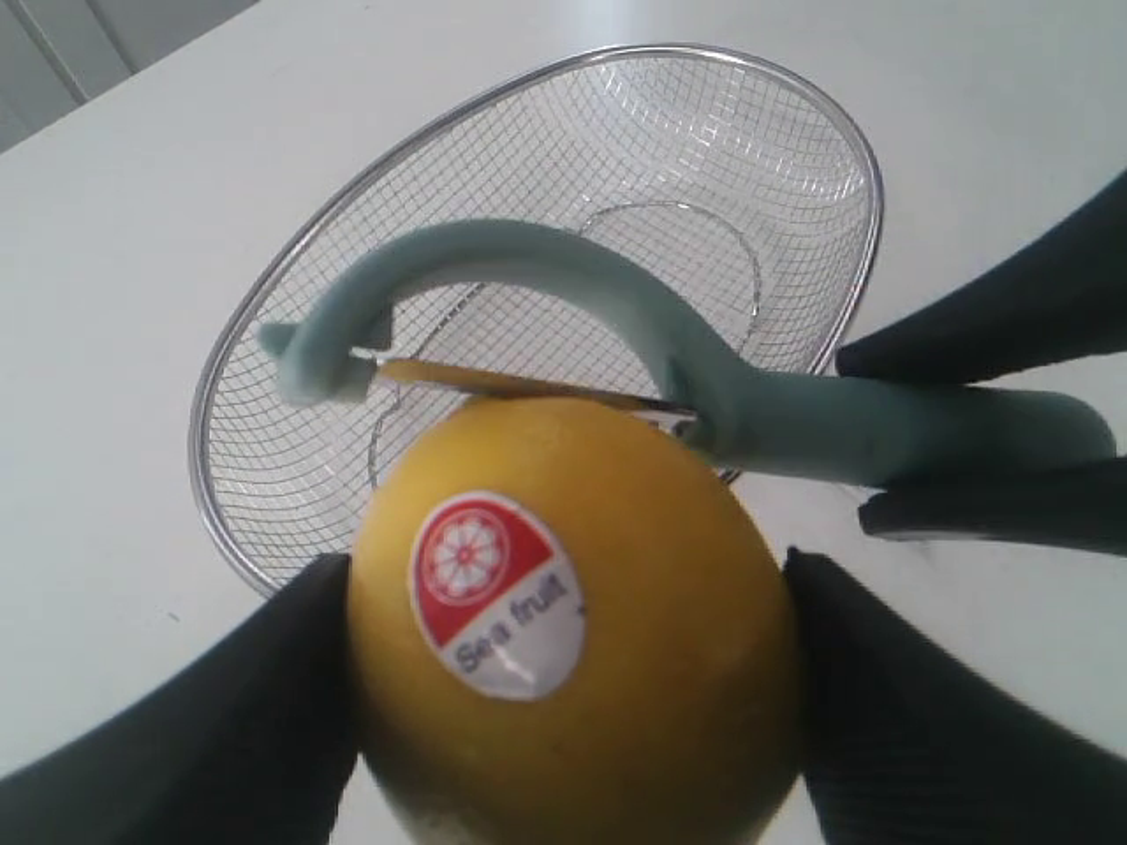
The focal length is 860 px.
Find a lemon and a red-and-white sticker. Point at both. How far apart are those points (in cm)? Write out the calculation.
Lemon: pixel (564, 617), depth ≈ 9.1 cm
Red-and-white sticker: pixel (497, 592), depth ≈ 9.2 cm
Gap across the image ≈ 0.7 cm
Depth gap = 9.2 - 9.1 = 0.1 cm
Straight-line distance = √(gap across the image² + depth gap²) = √(0.7² + 0.1²) = 0.7 cm
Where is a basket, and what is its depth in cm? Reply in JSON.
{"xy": [847, 169], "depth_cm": 37.4}
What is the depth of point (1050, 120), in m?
0.441
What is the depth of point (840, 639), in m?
0.097
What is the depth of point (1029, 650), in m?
0.298
